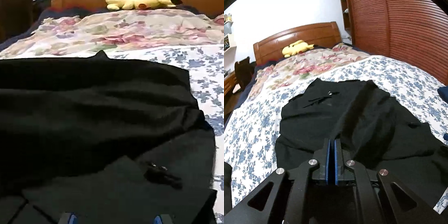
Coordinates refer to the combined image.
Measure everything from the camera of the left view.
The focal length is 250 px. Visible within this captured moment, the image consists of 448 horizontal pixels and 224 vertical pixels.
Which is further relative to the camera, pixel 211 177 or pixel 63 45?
pixel 63 45

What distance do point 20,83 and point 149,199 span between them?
0.186m

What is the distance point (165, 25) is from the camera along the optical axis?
122.1 cm

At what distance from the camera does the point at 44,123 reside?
25.1cm

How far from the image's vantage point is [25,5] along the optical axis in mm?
1524

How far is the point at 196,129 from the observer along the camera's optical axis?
317 millimetres

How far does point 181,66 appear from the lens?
51.7 cm

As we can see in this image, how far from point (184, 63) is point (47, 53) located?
17.46 inches

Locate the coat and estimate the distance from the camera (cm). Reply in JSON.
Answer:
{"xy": [56, 108], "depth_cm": 26.5}

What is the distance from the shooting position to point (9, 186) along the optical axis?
0.247 meters

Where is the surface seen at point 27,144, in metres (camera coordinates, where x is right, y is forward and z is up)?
(-0.087, 0.242, -0.031)

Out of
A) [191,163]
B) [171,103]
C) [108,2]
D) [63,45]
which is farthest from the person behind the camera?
[108,2]

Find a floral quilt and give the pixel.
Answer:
(137, 29)

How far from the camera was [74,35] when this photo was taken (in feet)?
3.690

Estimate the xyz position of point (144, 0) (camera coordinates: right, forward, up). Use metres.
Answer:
(0.209, 1.543, 0.760)

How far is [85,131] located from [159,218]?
0.169 meters

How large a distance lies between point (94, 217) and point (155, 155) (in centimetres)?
10.5

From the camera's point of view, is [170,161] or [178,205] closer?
[178,205]

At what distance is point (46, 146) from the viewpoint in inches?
9.71
